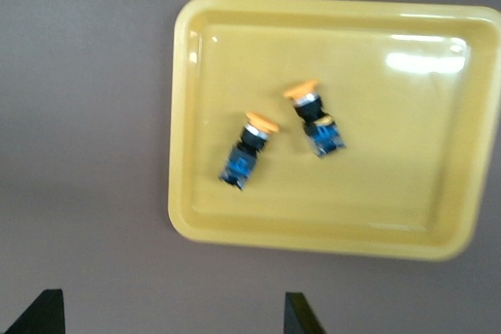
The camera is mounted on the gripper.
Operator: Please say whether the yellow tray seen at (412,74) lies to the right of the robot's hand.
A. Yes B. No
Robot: A
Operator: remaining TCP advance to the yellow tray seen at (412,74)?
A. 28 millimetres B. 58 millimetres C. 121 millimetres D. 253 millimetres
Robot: D
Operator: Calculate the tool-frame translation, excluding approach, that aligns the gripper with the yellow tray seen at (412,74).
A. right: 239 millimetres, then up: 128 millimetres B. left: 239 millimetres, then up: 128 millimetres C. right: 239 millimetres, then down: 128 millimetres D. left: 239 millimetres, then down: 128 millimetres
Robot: A
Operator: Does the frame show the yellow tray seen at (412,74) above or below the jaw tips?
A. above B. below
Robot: A
